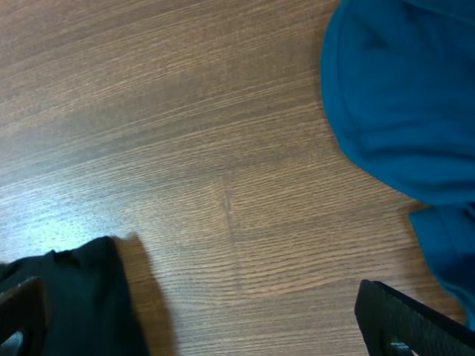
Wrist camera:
Compared with the jaws, is the blue shirt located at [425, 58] on the left or the right? Format: JSON
=> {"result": "right"}
Estimate how much forward motion is left before the fingertips draw level with the blue shirt. [cm] Format: JSON
=> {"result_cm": 17.3}
Should the arm shift up or down, in the image from its camera, to be aimed at the blue shirt? Format: JSON
=> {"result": "up"}
